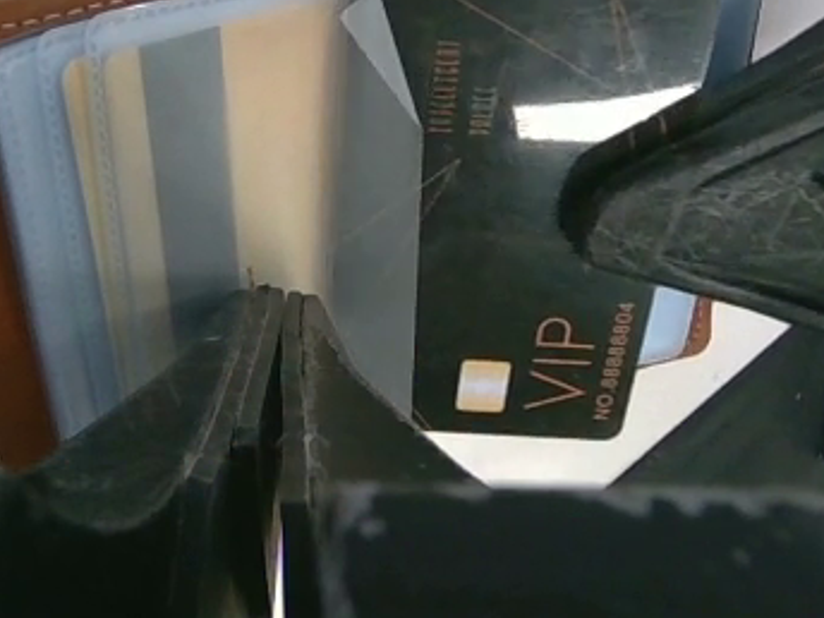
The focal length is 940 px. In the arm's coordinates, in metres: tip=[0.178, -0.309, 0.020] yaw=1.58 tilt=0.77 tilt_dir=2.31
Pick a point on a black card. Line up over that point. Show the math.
Black card: pixel (530, 58)
Going straight down, the gripper lands at: (242, 274)
Error right in the image ≈ 0.038 m
Error up in the image ≈ 0.037 m
Image right, in the arm's axes = (cos(yaw), sin(yaw)) = (cos(1.58), sin(1.58)) = (-0.009, 1.000)
Image up, in the arm's axes = (-sin(yaw), cos(yaw)) = (-1.000, -0.009)
Move = error right × image right + error up × image up = 0.038 × (-0.009, 1.000) + 0.037 × (-1.000, -0.009) = (-0.037, 0.038) m
Target = tip + move = (0.178, -0.309) + (-0.037, 0.038) = (0.141, -0.271) m
Distance to move = √((-0.037)² + 0.038²) = 0.053 m
Lined up to begin with (within 0.02 m)? 0.053 ≥ 0.02, so no
